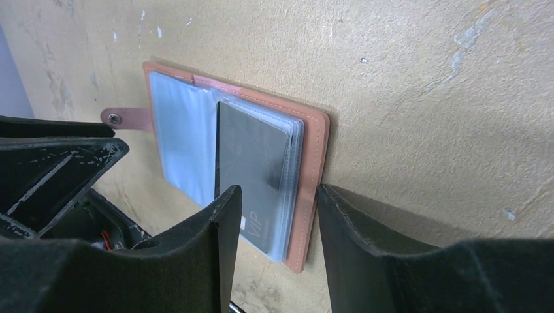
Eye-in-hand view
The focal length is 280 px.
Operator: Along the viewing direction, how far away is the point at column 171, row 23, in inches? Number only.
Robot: 7.3
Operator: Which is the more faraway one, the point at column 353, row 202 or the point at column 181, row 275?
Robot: point at column 353, row 202
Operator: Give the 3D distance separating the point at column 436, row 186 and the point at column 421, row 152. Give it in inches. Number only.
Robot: 0.6
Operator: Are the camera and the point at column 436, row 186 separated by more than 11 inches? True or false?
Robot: False
